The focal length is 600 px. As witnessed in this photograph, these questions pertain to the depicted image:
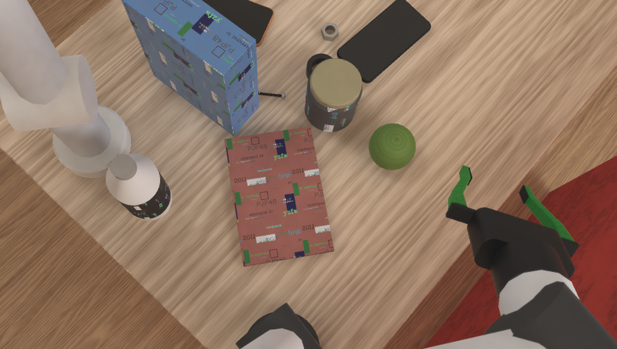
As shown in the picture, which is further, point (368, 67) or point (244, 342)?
point (368, 67)

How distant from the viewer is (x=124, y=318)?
1.547 metres

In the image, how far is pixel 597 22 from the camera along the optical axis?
40.56 inches

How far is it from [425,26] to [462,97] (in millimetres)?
134

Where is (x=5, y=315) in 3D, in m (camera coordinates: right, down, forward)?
(-0.772, 0.361, 1.531)

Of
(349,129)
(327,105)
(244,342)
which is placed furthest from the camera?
(349,129)

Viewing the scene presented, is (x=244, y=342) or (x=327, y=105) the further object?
(x=327, y=105)

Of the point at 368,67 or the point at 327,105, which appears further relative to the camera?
the point at 368,67

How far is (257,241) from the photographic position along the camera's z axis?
881 mm

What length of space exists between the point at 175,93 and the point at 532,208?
56.6cm

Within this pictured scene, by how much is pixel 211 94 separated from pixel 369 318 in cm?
39.1

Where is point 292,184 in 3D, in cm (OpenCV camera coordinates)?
(-2.5, 1.5, 90.8)

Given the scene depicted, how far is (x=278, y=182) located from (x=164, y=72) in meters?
0.236

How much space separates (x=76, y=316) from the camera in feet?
5.057

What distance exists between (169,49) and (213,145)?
19.4 cm

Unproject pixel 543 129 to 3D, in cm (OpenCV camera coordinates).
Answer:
(38.0, -7.2, 96.9)

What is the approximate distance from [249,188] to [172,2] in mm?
293

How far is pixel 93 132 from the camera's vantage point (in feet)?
2.675

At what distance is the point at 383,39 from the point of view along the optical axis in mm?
987

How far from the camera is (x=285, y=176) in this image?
910 mm

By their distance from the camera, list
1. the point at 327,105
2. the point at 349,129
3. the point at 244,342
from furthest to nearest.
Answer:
the point at 349,129, the point at 327,105, the point at 244,342

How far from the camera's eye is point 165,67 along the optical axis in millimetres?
864

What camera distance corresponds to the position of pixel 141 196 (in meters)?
0.772
